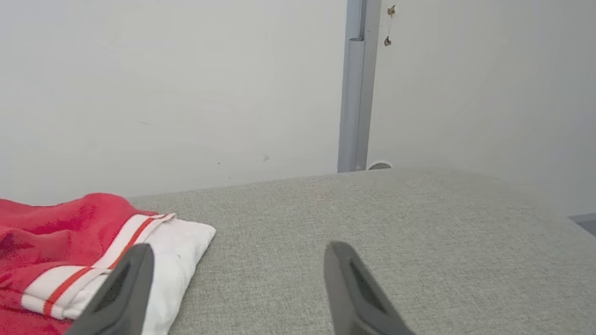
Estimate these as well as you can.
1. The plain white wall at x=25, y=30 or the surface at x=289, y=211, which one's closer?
The surface at x=289, y=211
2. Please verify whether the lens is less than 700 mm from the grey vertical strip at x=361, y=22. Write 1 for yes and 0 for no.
1
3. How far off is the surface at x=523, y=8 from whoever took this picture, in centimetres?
Approximately 64.6 cm
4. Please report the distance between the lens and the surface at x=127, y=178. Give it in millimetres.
Approximately 506 mm
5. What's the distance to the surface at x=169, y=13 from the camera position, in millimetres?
Approximately 448 mm
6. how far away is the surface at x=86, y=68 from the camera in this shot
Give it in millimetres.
Approximately 440 mm
